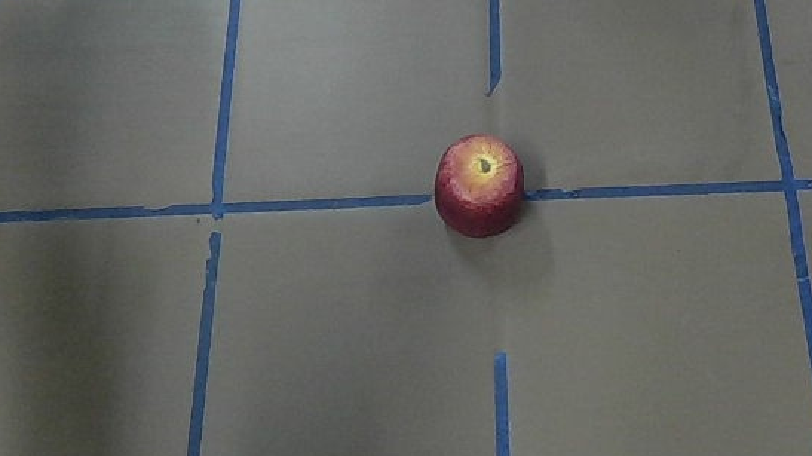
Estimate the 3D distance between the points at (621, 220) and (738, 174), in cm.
10.9
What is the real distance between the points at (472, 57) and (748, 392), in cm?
38.0
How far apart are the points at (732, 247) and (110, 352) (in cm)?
51.7
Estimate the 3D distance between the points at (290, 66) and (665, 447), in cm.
47.2
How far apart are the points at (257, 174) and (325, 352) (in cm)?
17.7
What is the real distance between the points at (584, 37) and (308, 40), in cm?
25.4
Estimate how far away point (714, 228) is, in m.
0.864
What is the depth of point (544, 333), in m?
0.833
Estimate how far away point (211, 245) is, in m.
0.877
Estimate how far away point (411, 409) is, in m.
0.809
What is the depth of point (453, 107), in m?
0.920
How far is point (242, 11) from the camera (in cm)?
98.2
